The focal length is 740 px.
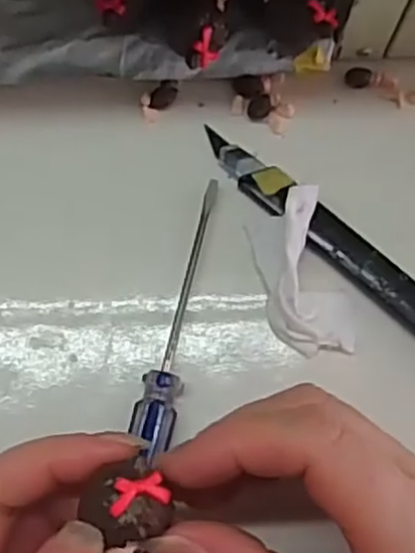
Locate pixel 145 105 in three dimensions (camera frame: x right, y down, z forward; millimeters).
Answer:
(-24, -67, 297)

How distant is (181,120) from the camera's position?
30.0cm

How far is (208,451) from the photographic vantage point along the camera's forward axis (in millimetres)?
194

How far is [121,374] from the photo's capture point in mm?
274

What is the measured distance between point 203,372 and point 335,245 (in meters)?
0.069

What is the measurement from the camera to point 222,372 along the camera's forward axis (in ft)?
0.903

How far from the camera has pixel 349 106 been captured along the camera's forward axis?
0.303 meters

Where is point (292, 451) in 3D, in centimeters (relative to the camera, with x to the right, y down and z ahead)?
(2.2, 4.5, 18.7)

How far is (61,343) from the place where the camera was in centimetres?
27.7

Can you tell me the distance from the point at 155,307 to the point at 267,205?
0.058 m

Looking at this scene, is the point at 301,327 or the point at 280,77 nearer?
the point at 301,327

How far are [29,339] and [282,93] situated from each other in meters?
0.140

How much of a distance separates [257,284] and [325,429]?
0.336 feet

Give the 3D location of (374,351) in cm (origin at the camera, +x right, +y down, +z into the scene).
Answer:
(6.4, 2.9, 27.7)

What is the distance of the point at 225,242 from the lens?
11.30 inches

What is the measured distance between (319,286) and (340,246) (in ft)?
0.057

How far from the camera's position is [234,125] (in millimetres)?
299

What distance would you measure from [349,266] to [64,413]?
11.9 centimetres

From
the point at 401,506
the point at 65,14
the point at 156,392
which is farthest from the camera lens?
the point at 65,14

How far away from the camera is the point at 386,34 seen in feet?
0.972

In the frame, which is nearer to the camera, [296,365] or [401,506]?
[401,506]

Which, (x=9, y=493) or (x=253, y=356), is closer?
(x=9, y=493)

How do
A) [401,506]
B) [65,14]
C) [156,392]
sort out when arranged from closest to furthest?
[401,506] < [156,392] < [65,14]
